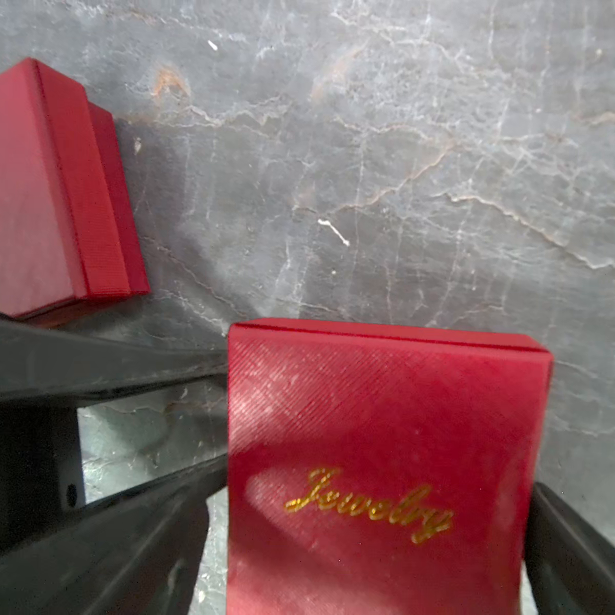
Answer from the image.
Lining up with the small red box at (8, 171) — what's the left/right and up/down move for the gripper? No need to be exact. Write numbers in words.
Thirteen centimetres to the left, then seven centimetres up
What is the forward (approach-axis) distance from the jaw tips to the small red box at (8, 171)? No need to be exact. Write numbers in words.
Seven centimetres
